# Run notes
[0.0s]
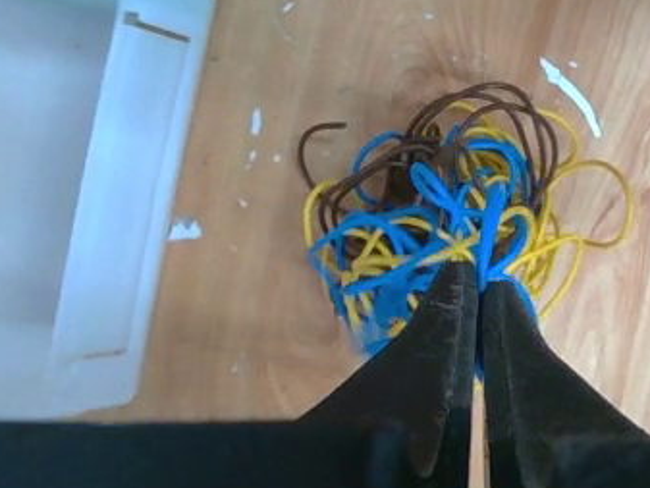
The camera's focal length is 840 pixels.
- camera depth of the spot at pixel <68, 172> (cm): 27.6
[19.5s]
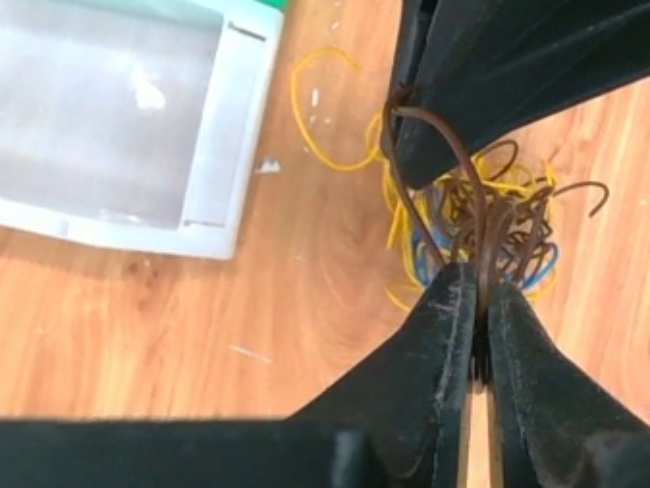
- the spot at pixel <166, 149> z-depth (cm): 44.0
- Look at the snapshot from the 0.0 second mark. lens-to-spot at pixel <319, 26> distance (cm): 27.2
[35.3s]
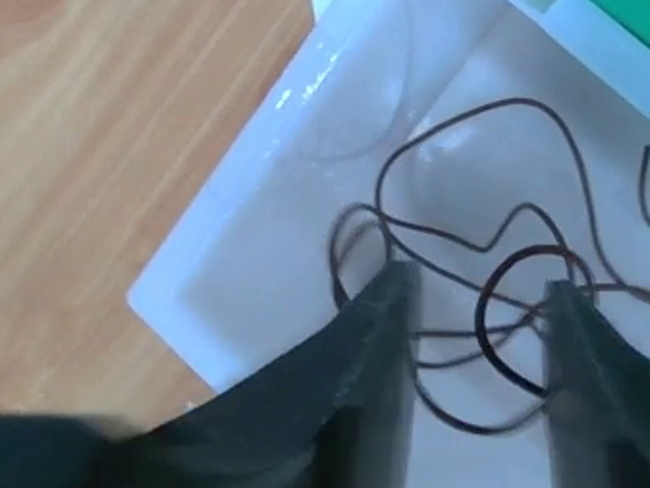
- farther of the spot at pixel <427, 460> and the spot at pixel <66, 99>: spot at pixel <66, 99>
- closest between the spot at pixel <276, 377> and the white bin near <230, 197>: spot at pixel <276, 377>
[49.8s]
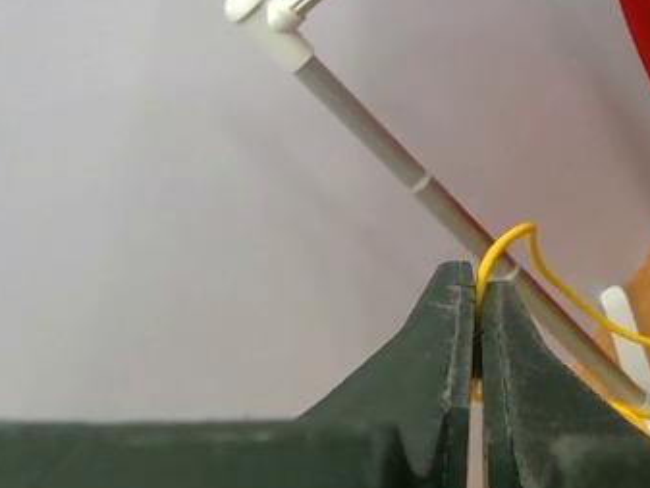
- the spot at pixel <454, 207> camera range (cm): 63.9
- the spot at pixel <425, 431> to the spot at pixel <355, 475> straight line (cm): 4.2
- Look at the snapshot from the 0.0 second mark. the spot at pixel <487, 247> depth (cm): 25.3
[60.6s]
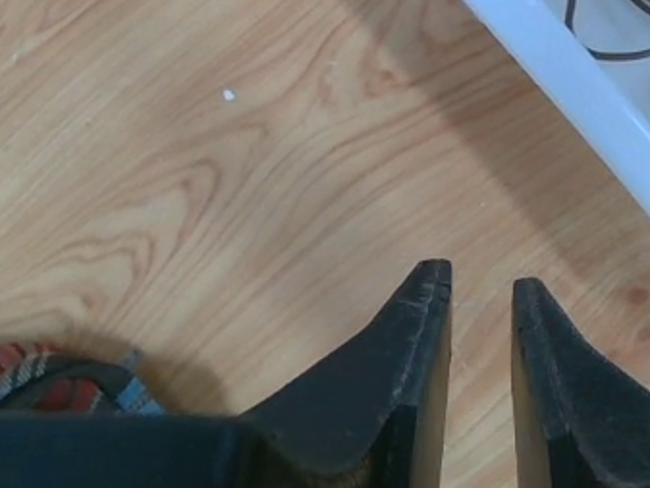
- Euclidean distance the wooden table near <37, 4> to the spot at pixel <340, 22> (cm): 8.8
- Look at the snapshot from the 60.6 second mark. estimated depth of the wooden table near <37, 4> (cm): 25.2
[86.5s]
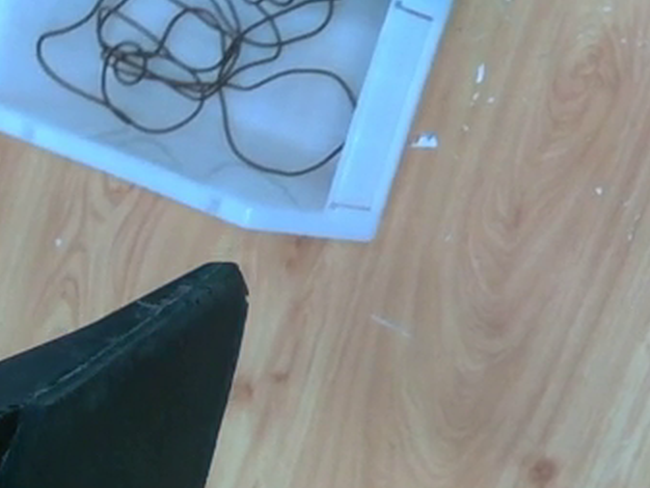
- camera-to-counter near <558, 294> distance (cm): 39.1
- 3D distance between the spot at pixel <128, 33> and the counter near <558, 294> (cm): 25.0
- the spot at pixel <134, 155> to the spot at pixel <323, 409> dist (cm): 16.2
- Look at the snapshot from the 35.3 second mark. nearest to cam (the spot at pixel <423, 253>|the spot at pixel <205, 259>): spot at pixel <205, 259>
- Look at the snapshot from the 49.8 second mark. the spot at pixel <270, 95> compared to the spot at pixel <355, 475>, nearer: spot at pixel <355, 475>
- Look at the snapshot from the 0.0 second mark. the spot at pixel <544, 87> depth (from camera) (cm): 27.7
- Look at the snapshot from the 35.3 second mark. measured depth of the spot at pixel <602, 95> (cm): 22.5
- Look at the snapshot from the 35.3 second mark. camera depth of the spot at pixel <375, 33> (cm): 17.7
